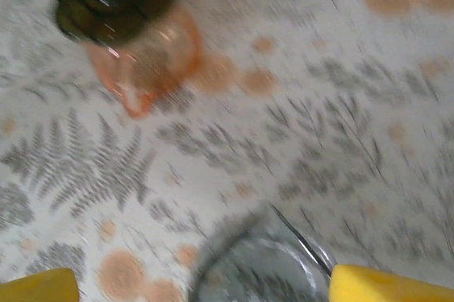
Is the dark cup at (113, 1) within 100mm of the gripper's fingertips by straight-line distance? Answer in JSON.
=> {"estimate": false}
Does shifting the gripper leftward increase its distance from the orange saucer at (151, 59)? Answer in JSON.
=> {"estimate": false}
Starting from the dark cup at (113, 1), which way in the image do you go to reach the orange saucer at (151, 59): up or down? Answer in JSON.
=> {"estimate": "down"}
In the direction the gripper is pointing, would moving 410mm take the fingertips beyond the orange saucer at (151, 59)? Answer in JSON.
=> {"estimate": true}
